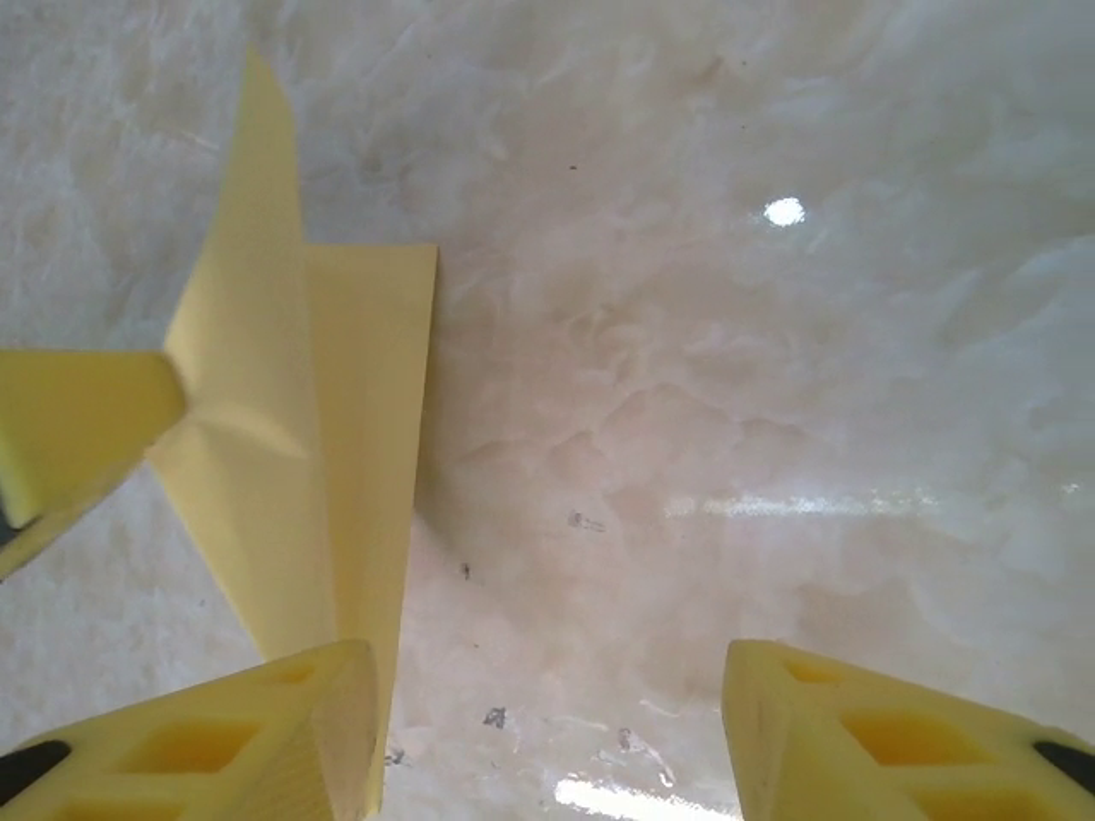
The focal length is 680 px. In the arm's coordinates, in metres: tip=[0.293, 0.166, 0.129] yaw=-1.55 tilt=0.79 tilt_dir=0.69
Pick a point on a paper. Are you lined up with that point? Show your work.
Paper: pixel (298, 341)
Spot straight below the gripper: (769, 586)
Offset right in the image ~ -0.070 m
Offset up in the image ~ 0.058 m
Image right, in the arm's axes = (cos(yaw), sin(yaw)) = (cos(-1.55), sin(-1.55)) = (0.021, -1.000)
Image up, in the arm's axes = (-sin(yaw), cos(yaw)) = (1.000, 0.021)
Move = offset right * image right + offset up * image up = -0.070 * (0.021, -1.000) + 0.058 * (1.000, 0.021) = (0.057, 0.071) m
Target = tip + move = (0.293, 0.166) + (0.057, 0.071) = (0.350, 0.237) m
Distance to move = sqrt(0.057**2 + 0.071**2) = 0.091 m
Lined up (within 0.02 m)? 0.091 >= 0.02, so no
